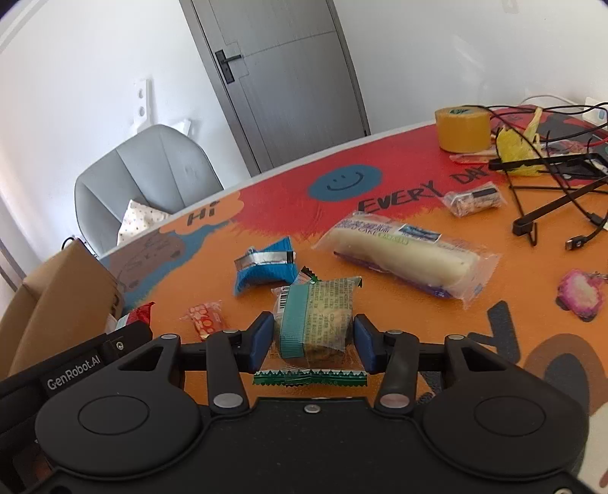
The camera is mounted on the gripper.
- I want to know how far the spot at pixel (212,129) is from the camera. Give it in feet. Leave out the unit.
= 5.3
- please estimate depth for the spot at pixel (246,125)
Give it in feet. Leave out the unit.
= 5.4
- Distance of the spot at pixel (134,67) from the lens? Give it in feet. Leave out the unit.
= 4.0
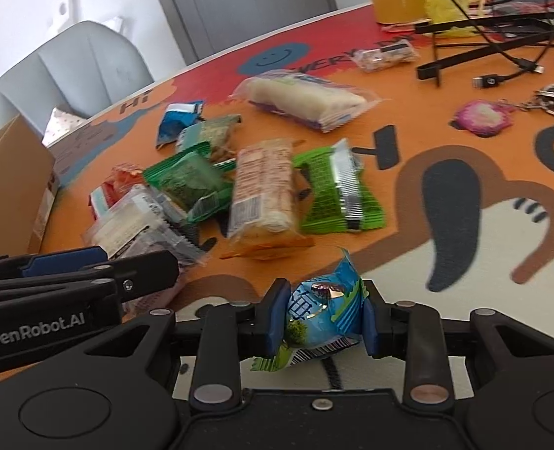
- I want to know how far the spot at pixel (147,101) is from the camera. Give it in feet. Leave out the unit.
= 1.6
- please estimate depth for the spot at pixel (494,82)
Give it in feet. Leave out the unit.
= 0.8
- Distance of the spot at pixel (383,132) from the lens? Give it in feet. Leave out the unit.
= 0.8
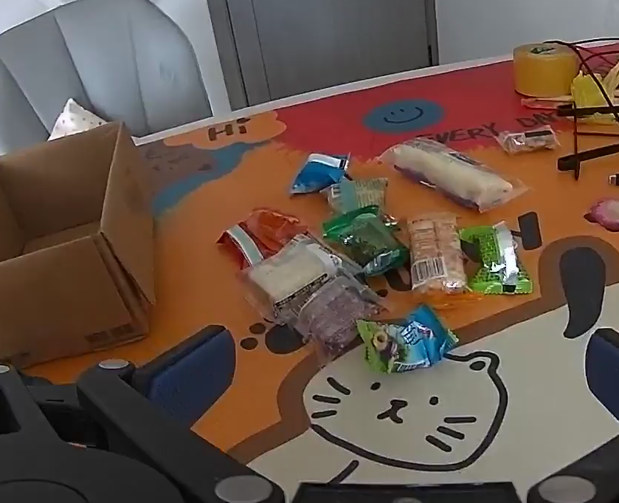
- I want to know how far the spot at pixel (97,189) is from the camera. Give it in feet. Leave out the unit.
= 1.7
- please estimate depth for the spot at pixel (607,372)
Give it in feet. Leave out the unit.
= 0.3
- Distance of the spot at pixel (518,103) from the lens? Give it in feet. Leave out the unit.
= 2.0
